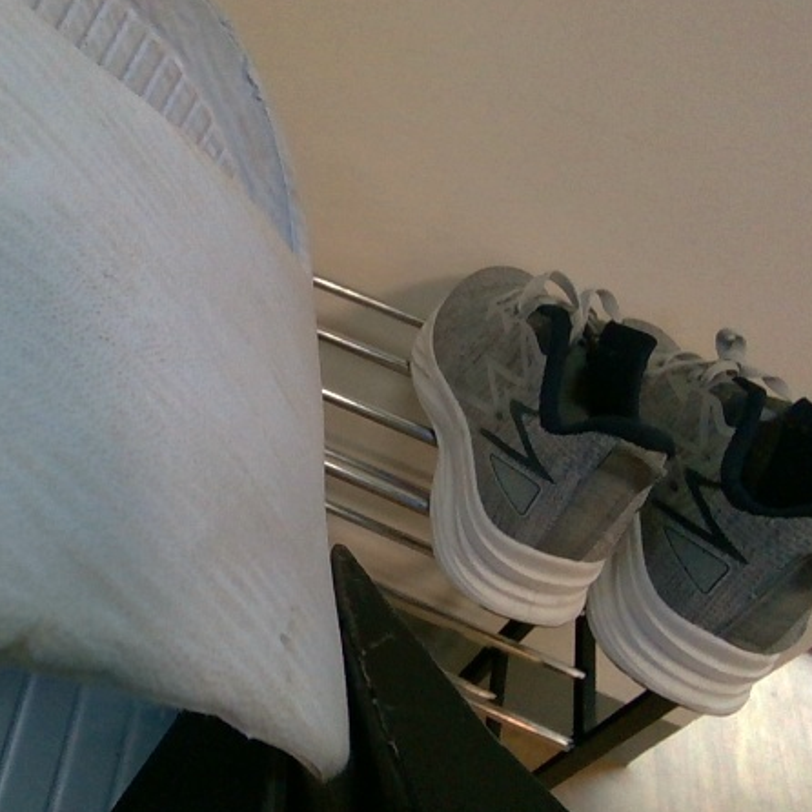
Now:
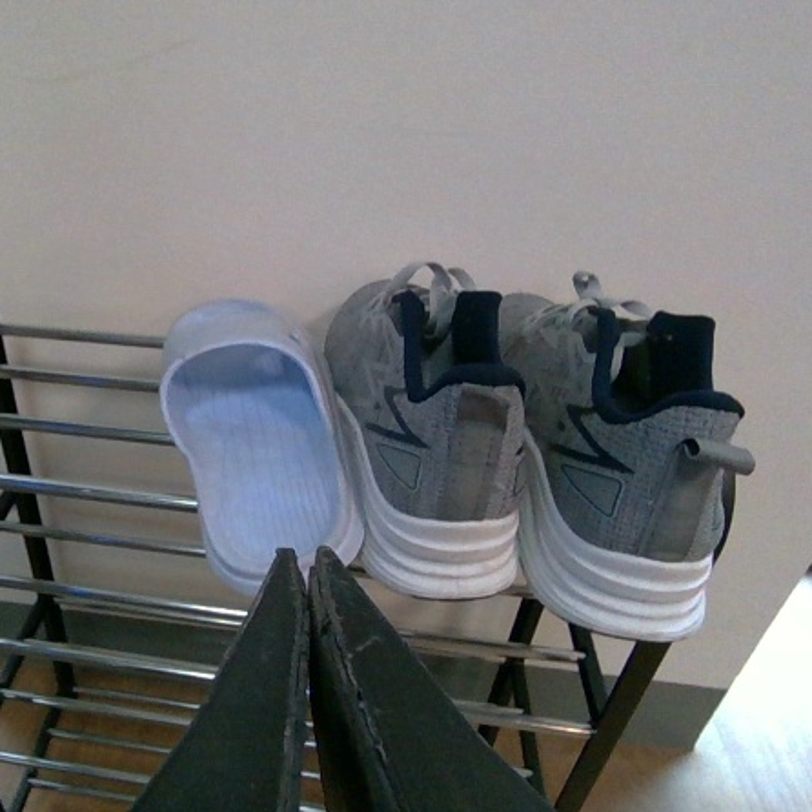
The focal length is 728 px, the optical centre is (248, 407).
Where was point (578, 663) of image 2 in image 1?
[574, 680]
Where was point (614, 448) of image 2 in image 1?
[733, 533]
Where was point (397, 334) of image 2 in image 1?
[540, 350]
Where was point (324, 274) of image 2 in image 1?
[454, 246]
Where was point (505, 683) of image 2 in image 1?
[483, 664]
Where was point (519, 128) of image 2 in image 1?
[710, 157]
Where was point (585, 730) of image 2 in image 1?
[563, 742]
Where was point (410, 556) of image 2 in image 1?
[493, 571]
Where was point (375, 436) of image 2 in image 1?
[491, 446]
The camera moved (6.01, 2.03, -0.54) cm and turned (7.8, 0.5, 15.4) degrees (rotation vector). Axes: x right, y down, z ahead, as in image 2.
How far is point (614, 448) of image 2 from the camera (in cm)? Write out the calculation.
Same point in image 1: (733, 533)
Lens distortion: small
Without the rotation = (733, 533) rotated by (-7.8, -0.5, -15.4) degrees = (763, 499)
Disparity in x = 763 - 614 = 149 px
Pixels from centre = 763 - 248 = 515 px
Depth = (focal length * move right - pixels from centre * move ahead) / disparity = (728 * 6.01 - 515 * (-0.54)) / 149 = (4375.28 - (-278.1)) / 149 = 4653.38 / 149 = 31.2 cm
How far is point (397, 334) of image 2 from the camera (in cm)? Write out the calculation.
Same point in image 1: (540, 350)
Lens distortion: small
Without the rotation = (540, 350) rotated by (-7.8, -0.5, -15.4) degrees = (518, 374)
Disparity in x = 518 - 397 = 121 px
Pixels from centre = 518 - 248 = 270 px
Depth = (focal length * move right - pixels from centre * move ahead) / disparity = (728 * 6.01 - 270 * (-0.54)) / 121 = (4375.28 - (-145.8)) / 121 = 4521.08 / 121 = 37.4 cm
